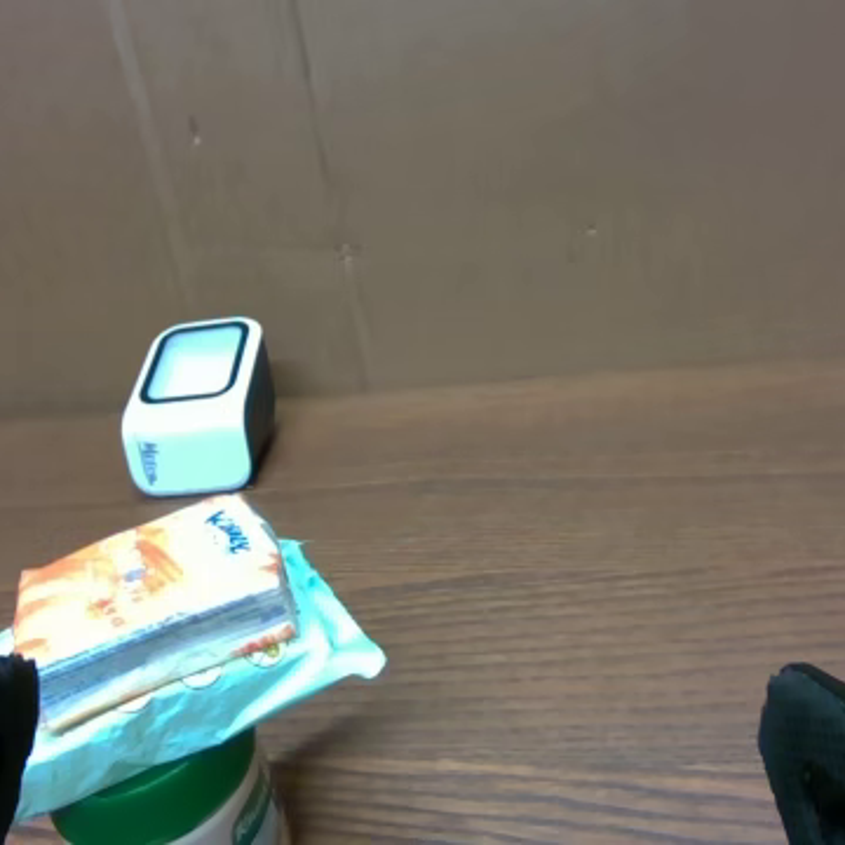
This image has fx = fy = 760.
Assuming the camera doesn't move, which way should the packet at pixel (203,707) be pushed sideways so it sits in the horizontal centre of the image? right
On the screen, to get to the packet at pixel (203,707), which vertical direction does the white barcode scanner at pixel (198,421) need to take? down
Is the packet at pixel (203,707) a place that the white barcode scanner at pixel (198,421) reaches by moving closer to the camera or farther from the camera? closer
